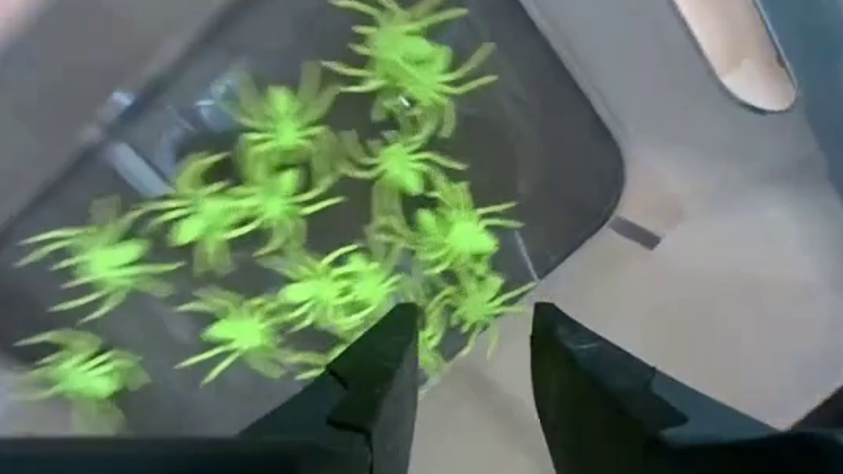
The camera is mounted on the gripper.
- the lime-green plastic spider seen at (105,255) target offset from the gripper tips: Left 100 mm, up 6 mm, forward 32 mm.
